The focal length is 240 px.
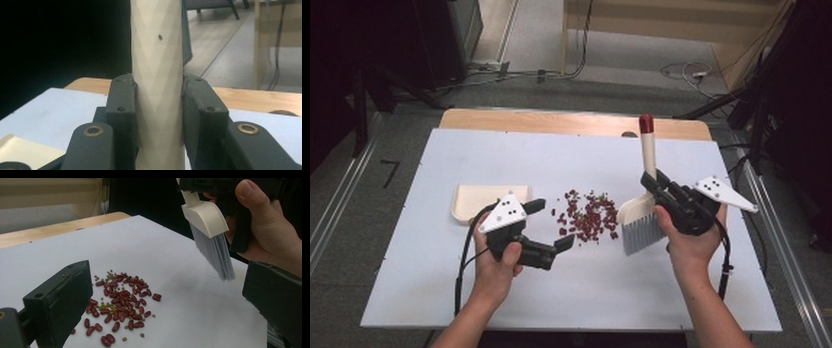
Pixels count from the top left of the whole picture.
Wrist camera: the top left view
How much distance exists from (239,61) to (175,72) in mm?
2227

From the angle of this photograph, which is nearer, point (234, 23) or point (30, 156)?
point (30, 156)

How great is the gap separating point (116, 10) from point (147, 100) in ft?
4.869

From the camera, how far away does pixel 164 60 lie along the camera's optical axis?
0.092m

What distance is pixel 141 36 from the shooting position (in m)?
0.094

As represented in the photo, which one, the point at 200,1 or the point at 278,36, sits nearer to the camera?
the point at 278,36

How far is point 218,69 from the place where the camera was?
212.1 centimetres

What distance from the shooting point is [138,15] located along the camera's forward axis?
0.096 meters

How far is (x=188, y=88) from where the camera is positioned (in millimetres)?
93

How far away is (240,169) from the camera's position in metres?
0.064

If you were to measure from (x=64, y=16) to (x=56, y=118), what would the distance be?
0.869 m

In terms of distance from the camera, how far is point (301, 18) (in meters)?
1.273

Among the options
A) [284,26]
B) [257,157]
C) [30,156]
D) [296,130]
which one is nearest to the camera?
[257,157]

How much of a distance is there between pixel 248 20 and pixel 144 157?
3491mm

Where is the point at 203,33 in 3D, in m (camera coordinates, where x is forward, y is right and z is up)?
(3.106, 0.658, 0.660)

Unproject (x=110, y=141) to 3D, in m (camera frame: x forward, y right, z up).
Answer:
(0.065, -0.011, -0.016)

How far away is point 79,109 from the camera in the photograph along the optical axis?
1.664 feet

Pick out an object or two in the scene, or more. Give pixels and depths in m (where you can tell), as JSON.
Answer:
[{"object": "cream dustpan", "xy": [12, 157]}, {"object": "small brush", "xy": [156, 75], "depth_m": 0.092}]
